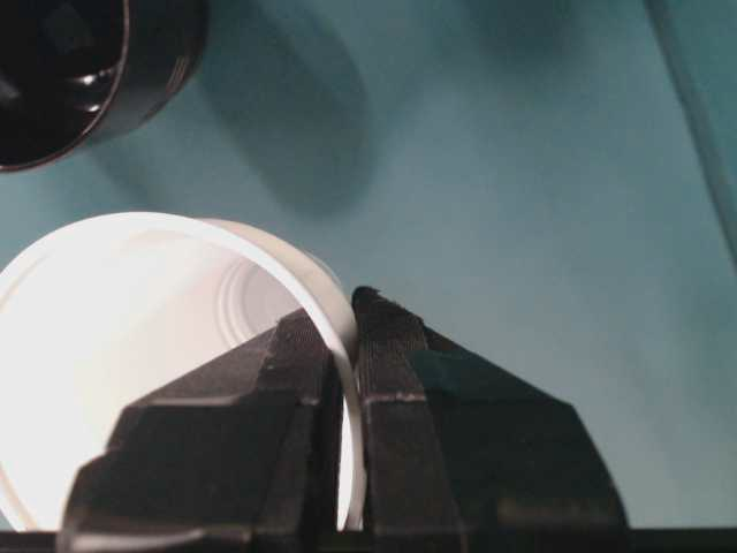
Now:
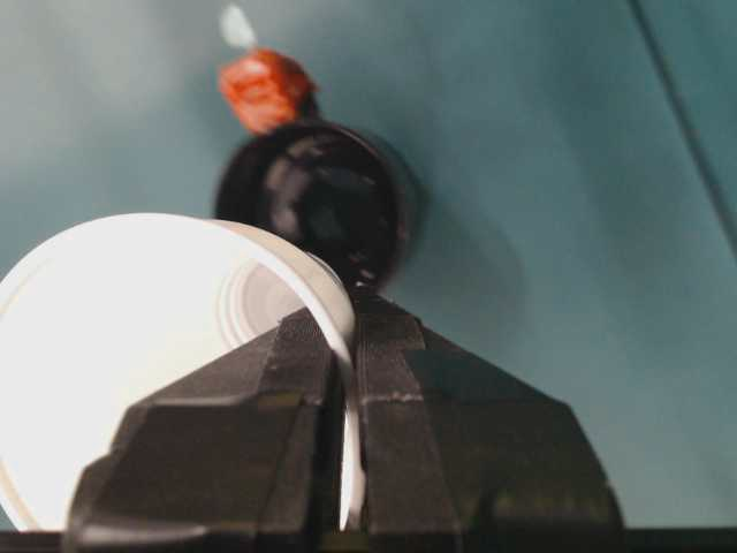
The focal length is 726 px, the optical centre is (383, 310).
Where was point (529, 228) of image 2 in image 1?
[372, 21]
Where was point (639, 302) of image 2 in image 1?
[528, 120]
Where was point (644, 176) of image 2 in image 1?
out of view
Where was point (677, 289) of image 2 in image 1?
[578, 99]
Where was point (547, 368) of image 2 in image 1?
[410, 217]
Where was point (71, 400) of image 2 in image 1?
out of view
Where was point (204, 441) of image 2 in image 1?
on the gripper
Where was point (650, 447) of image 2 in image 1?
[547, 313]
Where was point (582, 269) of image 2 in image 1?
[448, 76]
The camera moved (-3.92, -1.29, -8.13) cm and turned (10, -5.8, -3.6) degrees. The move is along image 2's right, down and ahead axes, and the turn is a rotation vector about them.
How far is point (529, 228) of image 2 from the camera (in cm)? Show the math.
Match in image 1: (372, 21)
Lens distortion: small
With the camera's turn undone = (372, 21) rotated by (-10, 5.8, 3.6) degrees = (458, 161)
Shift in x = 458 - 529 = -71 px
Pixels from centre = 458 - 383 = 75 px
Depth = (focal length · move right - pixels from centre · move ahead) / shift = (726 · (-3.92) - 75 · (-8.13)) / (-71) = (-2845.92 - (-609.75)) / (-71) = -2236.17 / (-71) = 31.5 cm
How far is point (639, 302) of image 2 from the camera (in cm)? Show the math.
Match in image 1: (528, 120)
Lens distortion: small
With the camera's turn undone = (528, 120) rotated by (-10, 5.8, 3.6) degrees = (609, 259)
Shift in y = 259 - 302 = -43 px
Pixels from centre = 259 - 310 = -51 px
Depth = (focal length · move down - pixels from centre · move ahead) / shift = (726 · (-1.29) - (-51) · (-8.13)) / (-43) = (-936.54 - 414.63) / (-43) = -1351.17 / (-43) = 31.4 cm
